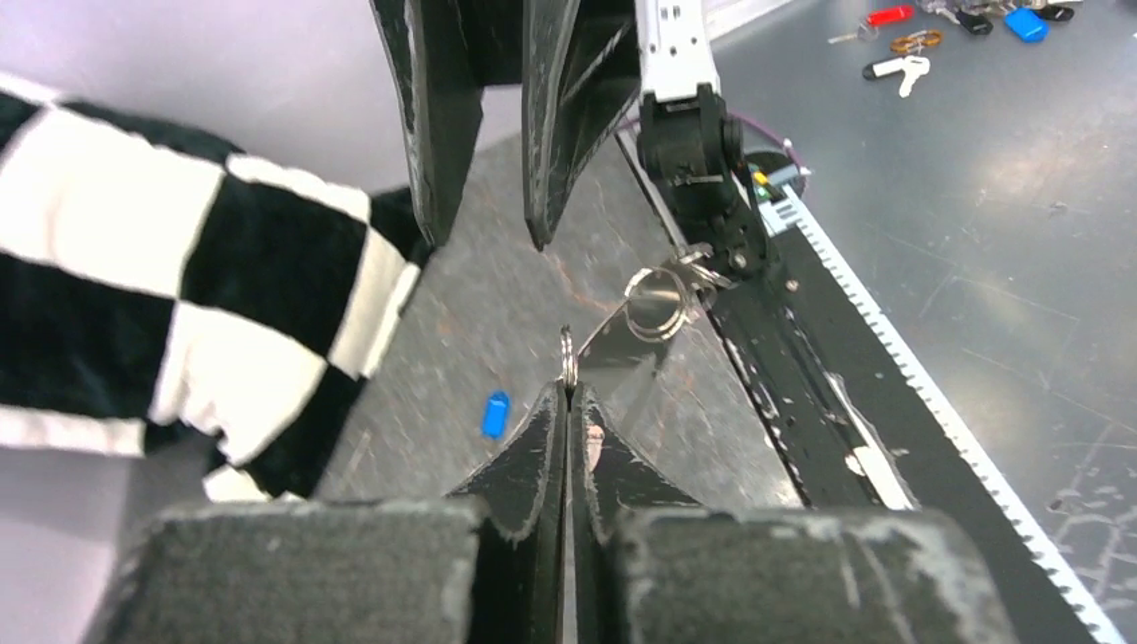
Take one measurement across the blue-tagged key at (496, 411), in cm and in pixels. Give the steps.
Real size ≈ 4.7 cm
Edge pixels: (491, 437), (501, 390)
Size in pixels = √((501 - 491)² + (437 - 390)²) = 48 px
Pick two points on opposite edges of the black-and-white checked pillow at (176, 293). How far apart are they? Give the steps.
Real size ≈ 33.9 cm
Edge pixels: (131, 454), (220, 138)
Size in pixels = √((220 - 131)² + (454 - 138)²) = 328 px
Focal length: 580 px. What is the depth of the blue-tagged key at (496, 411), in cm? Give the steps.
Depth = focal length × real size / size in pixels = 580 × 4.7 / 48 = 56.8 cm
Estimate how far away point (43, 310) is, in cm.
47.5
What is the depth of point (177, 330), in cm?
51.5
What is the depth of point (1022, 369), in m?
0.433
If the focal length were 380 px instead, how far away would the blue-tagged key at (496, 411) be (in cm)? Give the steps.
Depth = focal length × real size / size in pixels = 380 × 4.7 / 48 = 37.2 cm
